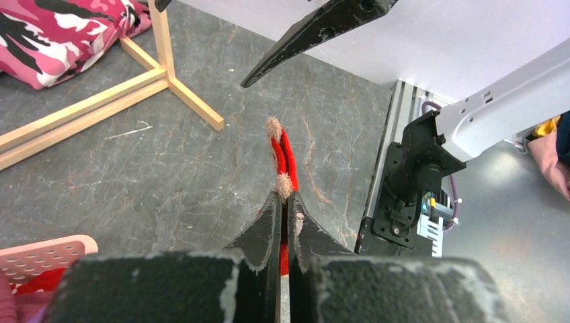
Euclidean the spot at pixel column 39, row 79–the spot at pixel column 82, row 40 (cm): 9.7
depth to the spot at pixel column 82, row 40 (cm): 48.8
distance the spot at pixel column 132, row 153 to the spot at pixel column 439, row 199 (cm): 51.2
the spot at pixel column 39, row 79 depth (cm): 44.3
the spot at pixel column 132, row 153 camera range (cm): 43.7
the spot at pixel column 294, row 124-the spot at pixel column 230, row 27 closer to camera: spot at pixel column 294, row 124
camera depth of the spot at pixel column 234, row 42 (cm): 63.6
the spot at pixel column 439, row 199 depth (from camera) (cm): 50.6
